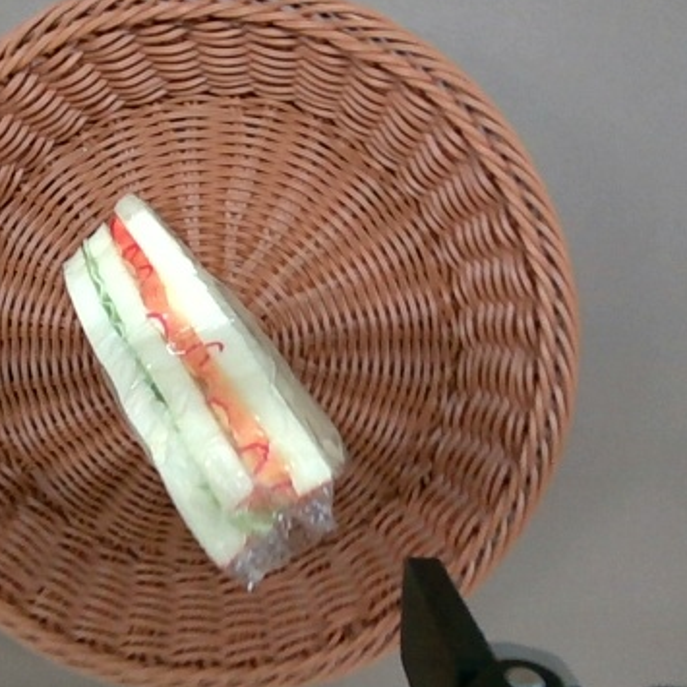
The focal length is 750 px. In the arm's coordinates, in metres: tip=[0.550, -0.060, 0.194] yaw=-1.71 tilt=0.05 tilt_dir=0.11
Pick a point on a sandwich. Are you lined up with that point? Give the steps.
Sandwich: pixel (198, 376)
Going straight down, the gripper lands at: (206, 465)
Gap right in the picture ≈ -0.003 m
Gap up in the picture ≈ 0.025 m
Picture right, in the arm's axes = (cos(yaw), sin(yaw)) = (cos(-1.71), sin(-1.71)) = (-0.139, -0.990)
Picture up, in the arm's axes = (-sin(yaw), cos(yaw)) = (0.990, -0.139)
Move = gap right × picture right + gap up × picture up = -0.003 × (-0.139, -0.990) + 0.025 × (0.990, -0.139) = (0.025, -0.001) m
Target = tip + move = (0.550, -0.060) + (0.025, -0.001) = (0.575, -0.061) m
Length of the move = √(0.025² + (-0.001)²) = 0.025 m
Lined up (within 0.02 m)? 0.025 ≥ 0.02, so no
